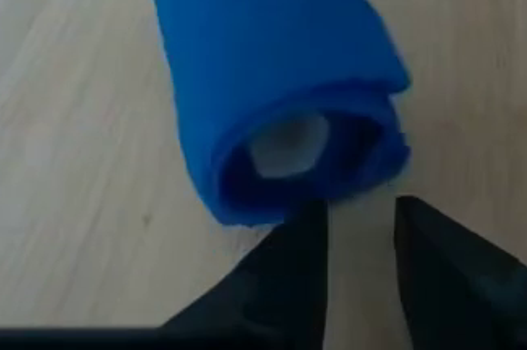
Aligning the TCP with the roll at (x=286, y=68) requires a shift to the left.
